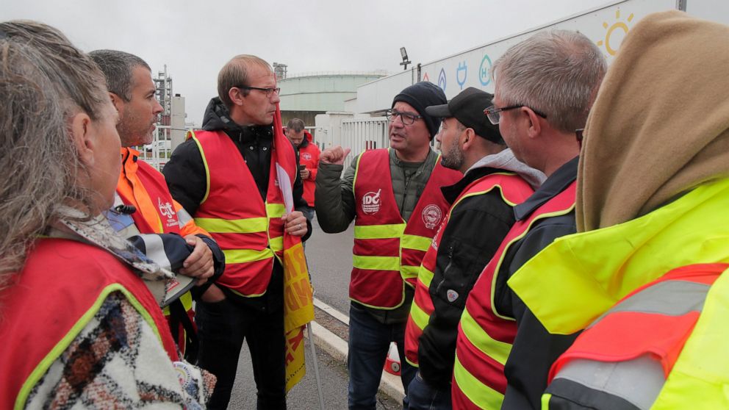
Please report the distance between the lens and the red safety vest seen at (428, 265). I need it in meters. It's roughly 1.54 metres from the lens.
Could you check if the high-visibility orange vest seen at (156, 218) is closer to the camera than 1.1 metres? No
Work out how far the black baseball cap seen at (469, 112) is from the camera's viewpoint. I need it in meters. Approximately 1.65 metres.
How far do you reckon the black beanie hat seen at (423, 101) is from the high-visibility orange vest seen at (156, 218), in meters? 0.97 metres
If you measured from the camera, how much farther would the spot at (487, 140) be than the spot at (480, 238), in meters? Something like 0.32 metres.
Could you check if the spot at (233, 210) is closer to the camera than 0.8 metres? No
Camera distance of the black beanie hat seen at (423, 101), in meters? 2.04 metres or so.
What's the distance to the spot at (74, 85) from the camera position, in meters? The camera is 0.87 metres from the spot at (74, 85).
